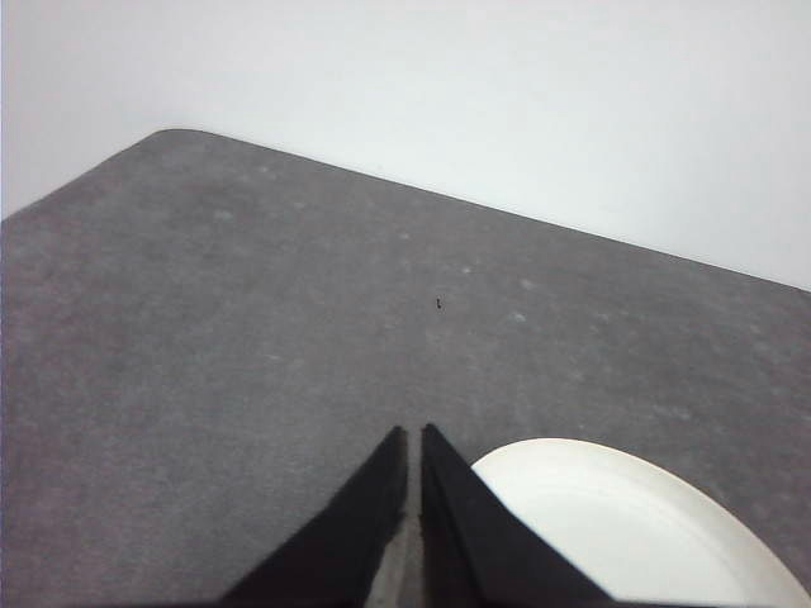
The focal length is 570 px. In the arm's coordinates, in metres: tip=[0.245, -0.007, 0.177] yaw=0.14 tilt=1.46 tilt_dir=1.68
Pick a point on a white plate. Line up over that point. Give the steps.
White plate: at (635, 533)
Going straight down, the gripper lands: below the image
Offset right in the image ≈ 0.168 m
Offset up in the image ≈ 0.142 m
Image right, in the arm's axes = (cos(yaw), sin(yaw)) = (cos(0.14), sin(0.14)) = (0.990, 0.140)
Image up, in the arm's axes = (-sin(yaw), cos(yaw)) = (-0.140, 0.990)
Move = offset right × image right + offset up × image up = 0.168 × (0.990, 0.140) + 0.142 × (-0.140, 0.990) = (0.146, 0.164) m
Target = tip + move = (0.245, -0.007) + (0.146, 0.164) = (0.391, 0.157) m
Distance to move = √(0.146² + 0.164²) = 0.220 m
Lined up before moving (within 0.02 m)? 0.220 ≥ 0.02, so no
